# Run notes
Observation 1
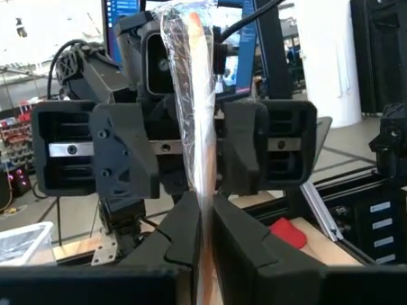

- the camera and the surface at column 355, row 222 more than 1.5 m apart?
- Nope.
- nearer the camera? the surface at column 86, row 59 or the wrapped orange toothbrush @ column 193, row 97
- The wrapped orange toothbrush @ column 193, row 97.
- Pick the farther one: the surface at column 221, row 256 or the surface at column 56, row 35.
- The surface at column 56, row 35.
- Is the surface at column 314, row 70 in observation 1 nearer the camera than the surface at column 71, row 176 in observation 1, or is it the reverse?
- The surface at column 71, row 176 in observation 1.
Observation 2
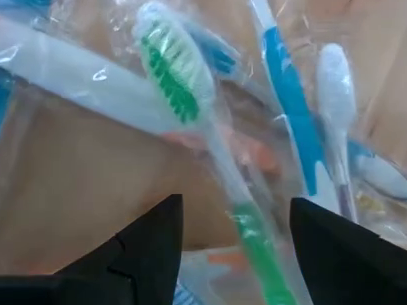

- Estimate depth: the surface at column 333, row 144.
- 0.122 m.
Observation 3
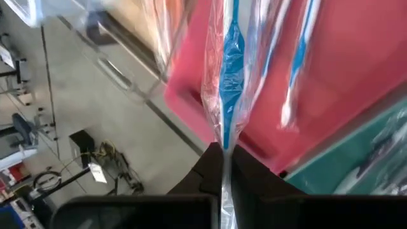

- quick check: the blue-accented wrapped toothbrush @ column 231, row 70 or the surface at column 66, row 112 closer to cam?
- The blue-accented wrapped toothbrush @ column 231, row 70.
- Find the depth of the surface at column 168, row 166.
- 2.105 m.
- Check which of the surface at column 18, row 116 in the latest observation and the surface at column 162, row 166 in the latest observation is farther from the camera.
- The surface at column 18, row 116 in the latest observation.
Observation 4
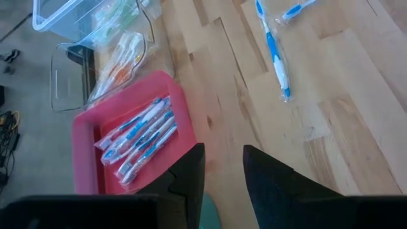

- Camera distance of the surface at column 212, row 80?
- 0.390 m.
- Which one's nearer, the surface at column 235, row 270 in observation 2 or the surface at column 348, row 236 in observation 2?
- The surface at column 348, row 236 in observation 2.
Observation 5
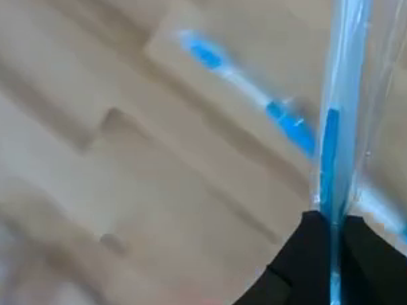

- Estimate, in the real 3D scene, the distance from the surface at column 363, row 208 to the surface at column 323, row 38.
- 0.104 m.
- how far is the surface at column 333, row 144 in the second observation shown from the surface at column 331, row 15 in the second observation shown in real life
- 0.067 m.
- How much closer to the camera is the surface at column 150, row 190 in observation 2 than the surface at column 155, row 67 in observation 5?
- 0.187 m.
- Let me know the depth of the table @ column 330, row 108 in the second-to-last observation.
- 0.295 m.
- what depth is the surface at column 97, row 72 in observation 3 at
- 2.149 m.
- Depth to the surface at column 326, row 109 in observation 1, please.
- 3.829 m.
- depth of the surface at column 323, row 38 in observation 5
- 0.246 m.
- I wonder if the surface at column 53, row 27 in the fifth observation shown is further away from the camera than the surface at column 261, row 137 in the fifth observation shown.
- Yep.
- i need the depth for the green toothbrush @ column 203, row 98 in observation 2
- 0.083 m.
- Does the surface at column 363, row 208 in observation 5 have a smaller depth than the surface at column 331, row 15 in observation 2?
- Nope.
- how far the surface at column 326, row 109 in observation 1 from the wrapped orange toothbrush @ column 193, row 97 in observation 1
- 4.049 m.
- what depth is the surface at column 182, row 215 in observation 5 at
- 0.302 m.
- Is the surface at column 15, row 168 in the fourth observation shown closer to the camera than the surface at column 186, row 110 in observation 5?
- Nope.
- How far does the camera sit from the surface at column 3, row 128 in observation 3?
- 3.348 m.
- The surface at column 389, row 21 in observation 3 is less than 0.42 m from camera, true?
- Yep.
